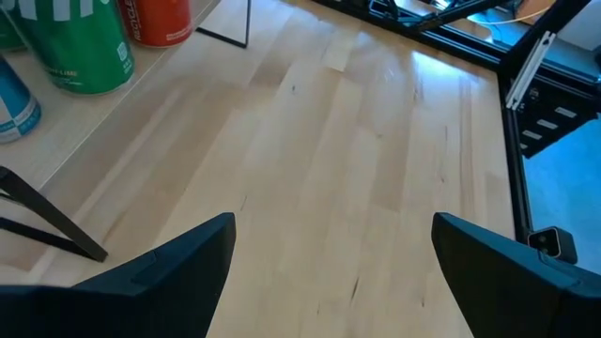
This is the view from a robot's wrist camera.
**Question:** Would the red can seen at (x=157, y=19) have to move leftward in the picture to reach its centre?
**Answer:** No

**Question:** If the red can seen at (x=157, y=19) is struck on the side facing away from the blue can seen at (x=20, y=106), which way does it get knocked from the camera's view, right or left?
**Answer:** Left

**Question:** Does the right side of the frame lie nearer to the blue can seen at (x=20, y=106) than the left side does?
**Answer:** No

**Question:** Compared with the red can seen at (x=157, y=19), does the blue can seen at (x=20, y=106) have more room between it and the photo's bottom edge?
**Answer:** No

